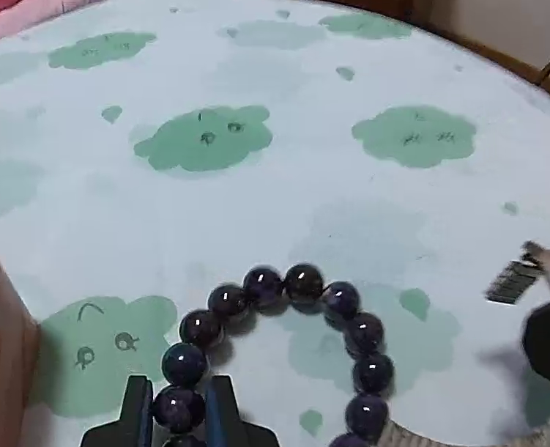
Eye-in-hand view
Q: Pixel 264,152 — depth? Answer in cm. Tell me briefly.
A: Depth: 20.5cm.
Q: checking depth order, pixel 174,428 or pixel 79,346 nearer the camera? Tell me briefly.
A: Pixel 174,428.
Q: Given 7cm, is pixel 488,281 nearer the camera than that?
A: no
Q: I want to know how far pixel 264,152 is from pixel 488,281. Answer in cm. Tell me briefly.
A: That's roughly 11.2cm.
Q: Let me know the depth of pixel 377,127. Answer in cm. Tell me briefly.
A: That's 22.2cm.
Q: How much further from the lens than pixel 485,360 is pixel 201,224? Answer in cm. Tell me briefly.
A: 3.2cm farther.
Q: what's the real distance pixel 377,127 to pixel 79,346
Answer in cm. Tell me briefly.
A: It comes to 17.1cm.
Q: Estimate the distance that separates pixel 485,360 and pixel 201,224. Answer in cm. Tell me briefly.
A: Just about 12.0cm.
